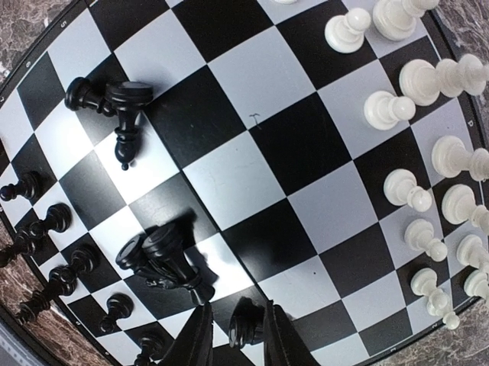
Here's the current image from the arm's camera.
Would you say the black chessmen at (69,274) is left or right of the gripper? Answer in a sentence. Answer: Horizontally, the black chessmen at (69,274) is offset from the gripper to the left.
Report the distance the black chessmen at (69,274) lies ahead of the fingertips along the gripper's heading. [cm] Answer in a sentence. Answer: The along-axis distance from the fingertips to the black chessmen at (69,274) works out to 1.3 cm.
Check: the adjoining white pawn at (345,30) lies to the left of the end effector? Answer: Nope.
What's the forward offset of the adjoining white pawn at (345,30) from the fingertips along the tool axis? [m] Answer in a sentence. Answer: The fingertips would come level with the adjoining white pawn at (345,30) after a forward move of 0.034 m.
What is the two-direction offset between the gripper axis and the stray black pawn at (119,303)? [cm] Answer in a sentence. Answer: The alignment correction needed for the stray black pawn at (119,303) in the gripper frame is 6.6 cm left and 2.7 cm down.
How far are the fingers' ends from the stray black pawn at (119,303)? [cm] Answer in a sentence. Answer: The gap from the gripper tips to the stray black pawn at (119,303) is around 7.5 cm.
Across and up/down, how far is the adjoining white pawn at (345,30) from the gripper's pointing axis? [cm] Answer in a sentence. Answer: The in-plane displacement from the gripper axis to the adjoining white pawn at (345,30) amounts to 3.9 cm right and 10.4 cm up.
